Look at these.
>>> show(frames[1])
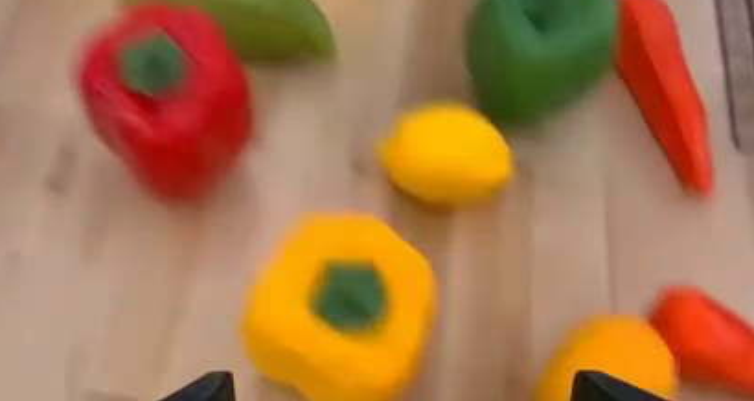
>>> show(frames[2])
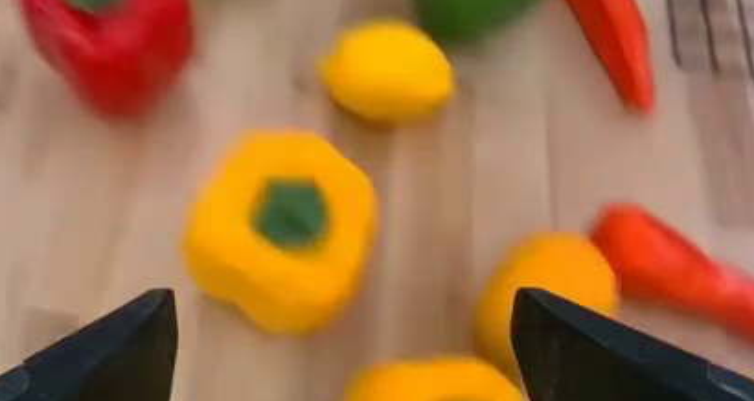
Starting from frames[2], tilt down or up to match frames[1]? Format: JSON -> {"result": "up"}
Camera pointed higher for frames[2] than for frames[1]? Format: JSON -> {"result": "no"}
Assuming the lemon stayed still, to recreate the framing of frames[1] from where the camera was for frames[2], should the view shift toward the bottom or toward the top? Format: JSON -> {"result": "toward the top"}
